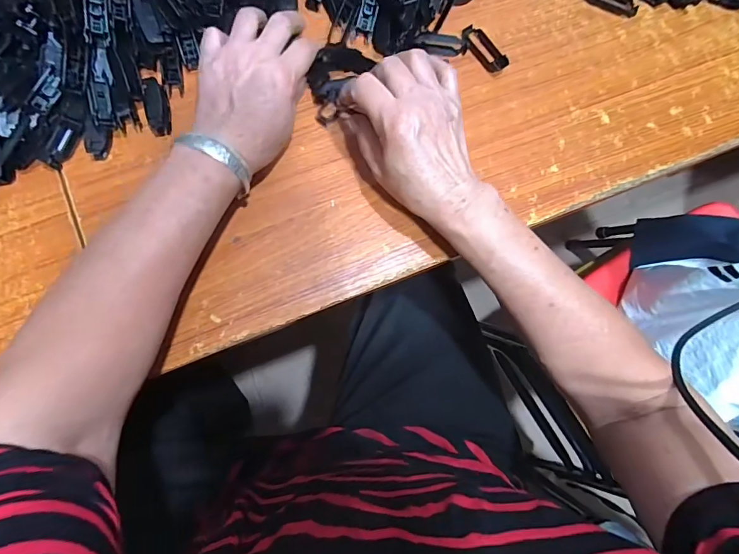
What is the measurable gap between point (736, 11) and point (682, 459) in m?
0.462

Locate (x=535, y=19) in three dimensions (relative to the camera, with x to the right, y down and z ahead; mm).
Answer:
(168, -261, 426)

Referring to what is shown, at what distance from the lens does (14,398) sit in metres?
0.217

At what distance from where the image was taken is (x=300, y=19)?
36.2cm

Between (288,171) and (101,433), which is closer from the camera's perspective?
(101,433)

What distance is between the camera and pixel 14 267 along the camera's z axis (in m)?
0.349

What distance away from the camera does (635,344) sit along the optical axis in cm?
32.2

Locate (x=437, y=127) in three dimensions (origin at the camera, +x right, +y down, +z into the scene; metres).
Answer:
(0.050, -0.111, 0.312)

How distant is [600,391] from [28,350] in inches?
14.95

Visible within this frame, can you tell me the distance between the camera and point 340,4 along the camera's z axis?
0.388 meters

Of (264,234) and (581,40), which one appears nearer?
(264,234)

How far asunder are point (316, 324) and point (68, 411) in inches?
27.49

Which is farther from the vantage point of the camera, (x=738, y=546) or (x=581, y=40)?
(x=581, y=40)

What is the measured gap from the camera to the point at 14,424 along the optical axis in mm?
212

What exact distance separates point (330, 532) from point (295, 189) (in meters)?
0.269

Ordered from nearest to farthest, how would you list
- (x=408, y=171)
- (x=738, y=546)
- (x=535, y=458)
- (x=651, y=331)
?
(x=738, y=546), (x=408, y=171), (x=651, y=331), (x=535, y=458)

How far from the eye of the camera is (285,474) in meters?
0.362

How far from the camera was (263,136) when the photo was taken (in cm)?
33.5

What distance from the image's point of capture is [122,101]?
1.193 ft

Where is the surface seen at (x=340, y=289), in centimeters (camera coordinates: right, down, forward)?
(-2.6, 1.1, 36.8)

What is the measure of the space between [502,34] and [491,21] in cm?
1.8

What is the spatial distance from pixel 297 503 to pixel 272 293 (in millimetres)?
164

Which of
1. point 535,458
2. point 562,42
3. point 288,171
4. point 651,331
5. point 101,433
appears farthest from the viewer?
point 535,458
